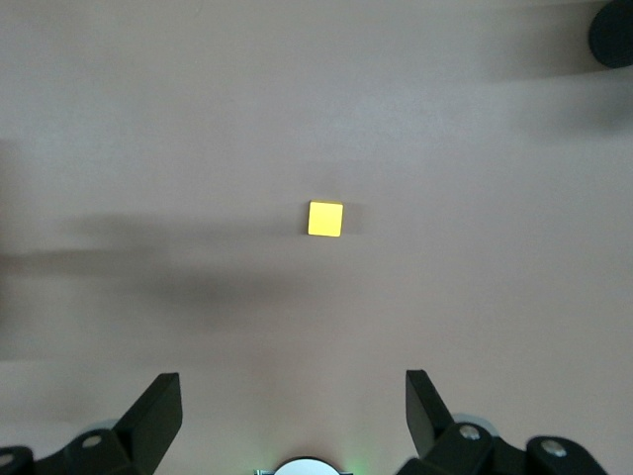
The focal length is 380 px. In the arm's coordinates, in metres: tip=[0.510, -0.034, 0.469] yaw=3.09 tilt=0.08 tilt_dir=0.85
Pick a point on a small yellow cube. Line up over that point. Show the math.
Small yellow cube: pixel (326, 213)
Where the gripper would land: (322, 229)
Gap right in the image ≈ 0.007 m
Gap up in the image ≈ 0.024 m
Image right, in the arm's axes = (cos(yaw), sin(yaw)) = (cos(3.09), sin(3.09)) = (-0.999, 0.052)
Image up, in the arm's axes = (-sin(yaw), cos(yaw)) = (-0.052, -0.999)
Move = gap right × image right + gap up × image up = 0.007 × (-0.999, 0.052) + 0.024 × (-0.052, -0.999) = (-0.008, -0.024) m
New position = tip + move = (0.510, -0.034) + (-0.008, -0.024) = (0.502, -0.058) m
Length of the move = √((-0.008)² + (-0.024)²) = 0.025 m
Lined up to begin with (within 0.02 m)? 0.025 ≥ 0.02, so no
